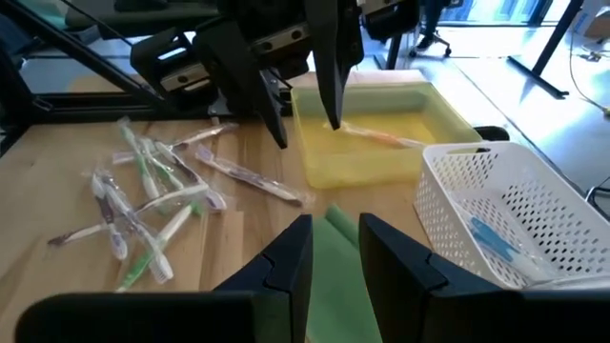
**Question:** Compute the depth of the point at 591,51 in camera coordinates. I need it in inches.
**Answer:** approx. 123.9 inches

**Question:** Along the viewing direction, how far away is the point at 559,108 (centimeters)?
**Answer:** approx. 233.6 centimeters

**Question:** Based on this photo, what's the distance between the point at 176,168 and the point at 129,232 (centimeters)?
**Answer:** approx. 12.1 centimeters

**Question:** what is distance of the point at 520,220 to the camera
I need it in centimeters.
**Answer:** approx. 39.6 centimeters

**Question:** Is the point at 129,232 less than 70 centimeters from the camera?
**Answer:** yes

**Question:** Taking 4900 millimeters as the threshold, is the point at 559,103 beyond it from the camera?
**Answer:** no

